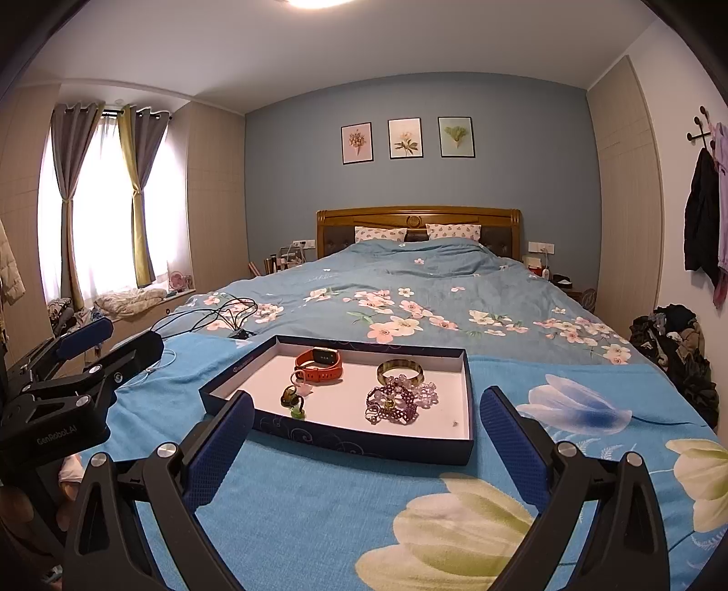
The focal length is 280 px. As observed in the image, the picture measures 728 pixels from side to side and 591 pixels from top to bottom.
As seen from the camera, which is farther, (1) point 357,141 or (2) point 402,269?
(1) point 357,141

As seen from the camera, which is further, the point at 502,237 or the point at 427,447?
the point at 502,237

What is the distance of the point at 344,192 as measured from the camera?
2.40m

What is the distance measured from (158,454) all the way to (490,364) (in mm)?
394

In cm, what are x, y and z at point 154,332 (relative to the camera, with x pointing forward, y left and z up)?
(12.3, 11.8, -1.0)

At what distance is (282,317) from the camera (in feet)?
2.66

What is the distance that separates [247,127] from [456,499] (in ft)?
11.53

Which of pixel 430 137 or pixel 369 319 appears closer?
pixel 369 319

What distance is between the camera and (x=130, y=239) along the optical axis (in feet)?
5.87

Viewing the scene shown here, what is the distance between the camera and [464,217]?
6.793 ft

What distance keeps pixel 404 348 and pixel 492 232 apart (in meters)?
1.99

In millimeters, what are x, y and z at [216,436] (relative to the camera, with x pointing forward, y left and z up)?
(76, 49, -40)

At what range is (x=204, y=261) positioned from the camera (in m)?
2.33

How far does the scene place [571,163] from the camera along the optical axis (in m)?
1.67

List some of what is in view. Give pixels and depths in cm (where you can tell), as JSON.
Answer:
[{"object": "bright blue floral blanket", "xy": [318, 513], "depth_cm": 17.1}, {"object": "orange-strapped smartwatch", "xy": [319, 363]}, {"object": "brownish bangle", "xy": [399, 371]}, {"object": "shallow box lid", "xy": [345, 438], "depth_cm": 23.0}]

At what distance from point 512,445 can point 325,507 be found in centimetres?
16.5

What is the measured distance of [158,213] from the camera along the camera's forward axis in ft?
6.50

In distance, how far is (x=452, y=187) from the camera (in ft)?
6.89
